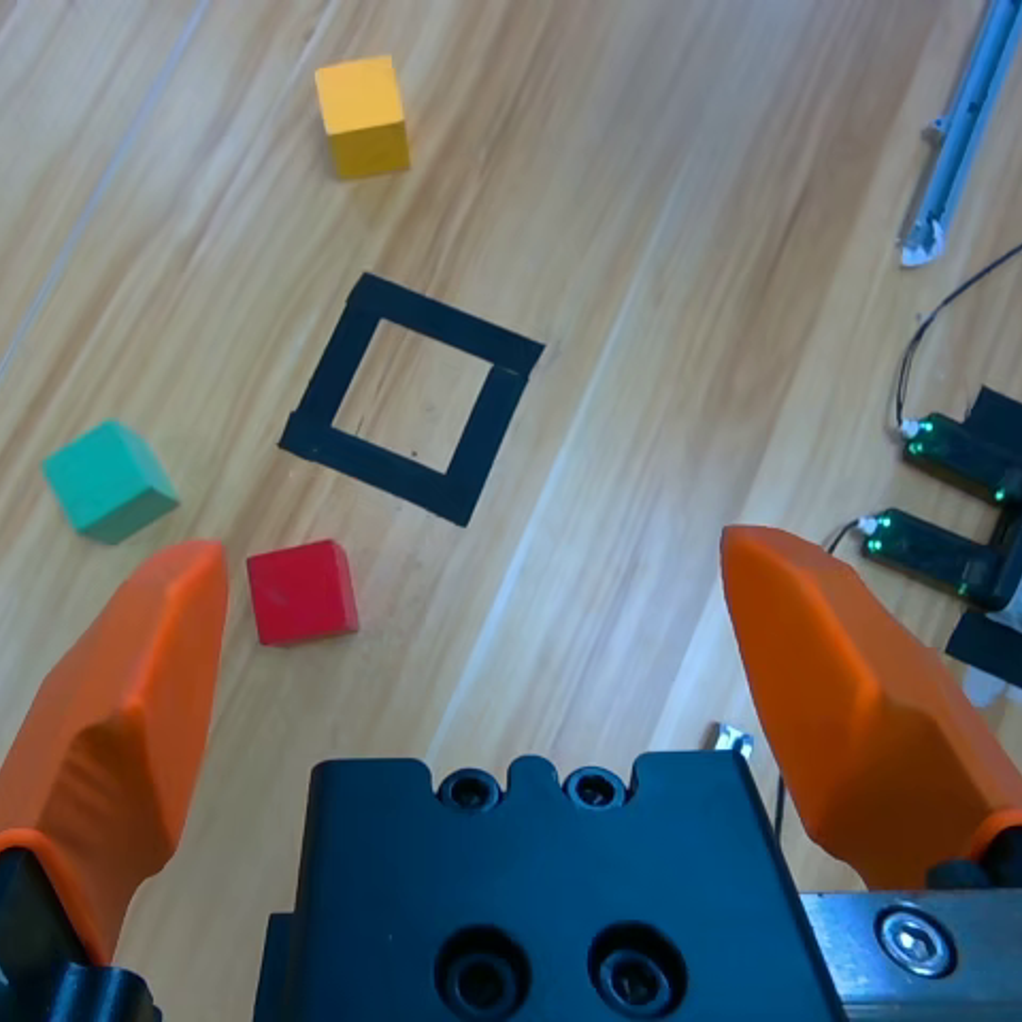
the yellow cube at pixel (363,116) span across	3.9 cm
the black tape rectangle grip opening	10.1 cm
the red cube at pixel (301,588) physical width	4.5 cm
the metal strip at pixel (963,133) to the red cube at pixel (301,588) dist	40.3 cm
